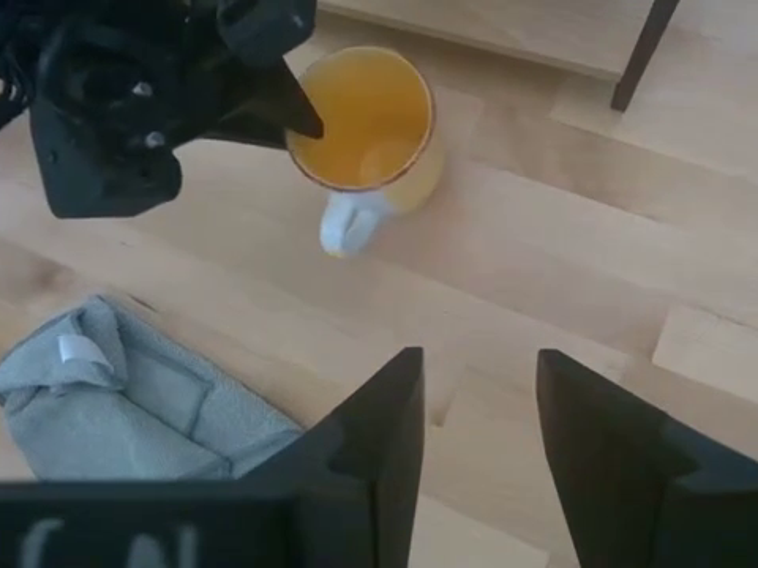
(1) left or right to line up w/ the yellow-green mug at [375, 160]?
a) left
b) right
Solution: a) left
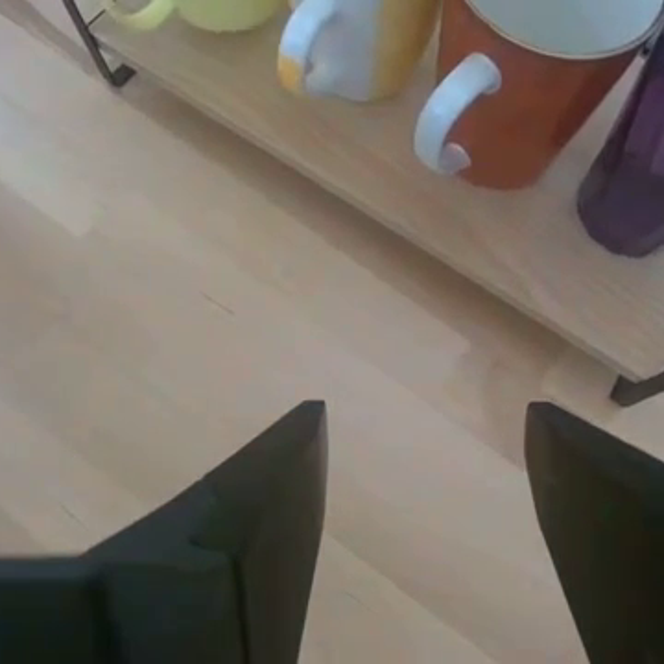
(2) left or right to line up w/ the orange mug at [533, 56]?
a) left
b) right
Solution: b) right
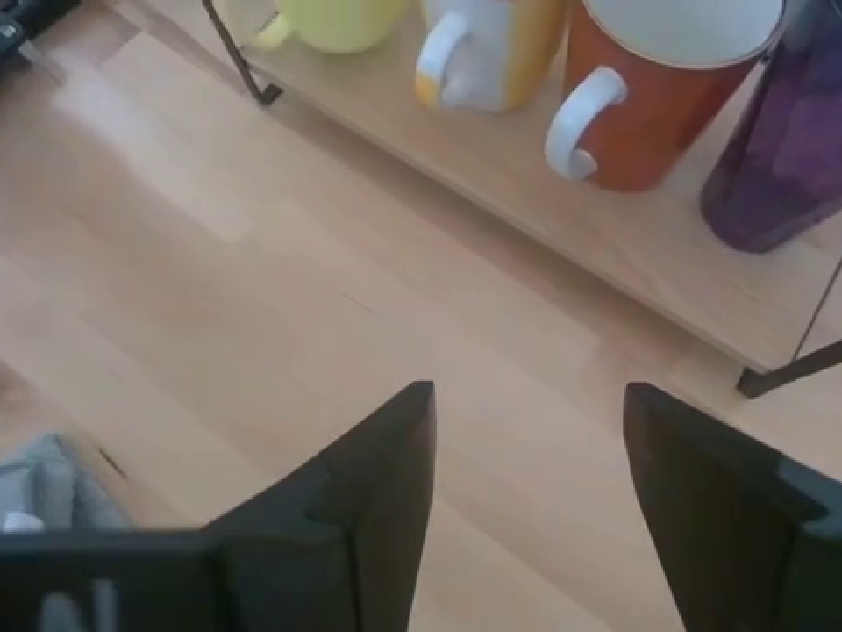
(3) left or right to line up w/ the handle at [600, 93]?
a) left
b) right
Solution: b) right
